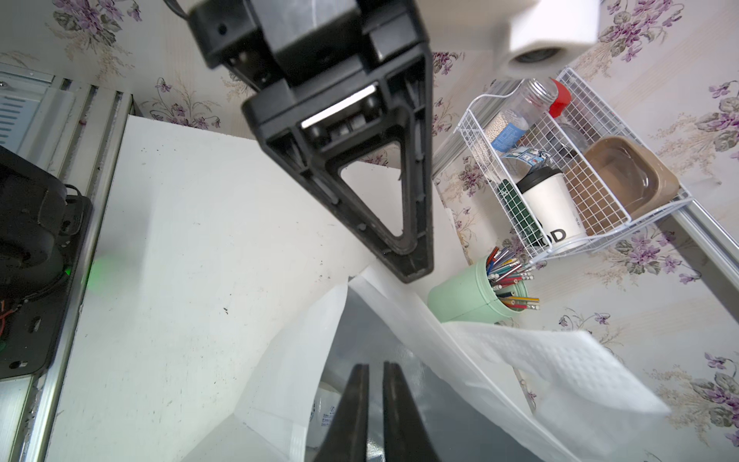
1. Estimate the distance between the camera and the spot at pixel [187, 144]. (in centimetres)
The camera is 46.2 centimeters from the spot at pixel [187, 144].
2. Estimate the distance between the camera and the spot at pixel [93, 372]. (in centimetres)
The camera is 27.7 centimeters from the spot at pixel [93, 372].
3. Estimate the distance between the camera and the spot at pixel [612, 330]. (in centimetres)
The camera is 48.5 centimeters from the spot at pixel [612, 330].
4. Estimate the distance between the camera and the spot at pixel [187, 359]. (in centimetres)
The camera is 31.9 centimeters from the spot at pixel [187, 359].
